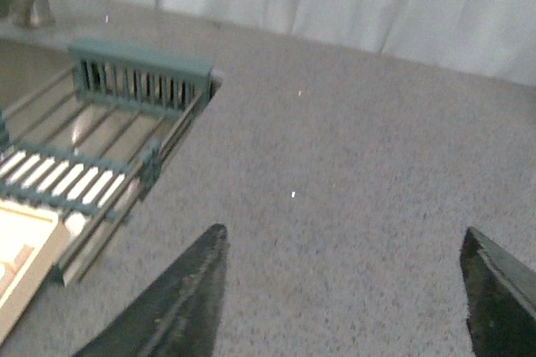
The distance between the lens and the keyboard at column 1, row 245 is 10.5 in.
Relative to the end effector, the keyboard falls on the left.
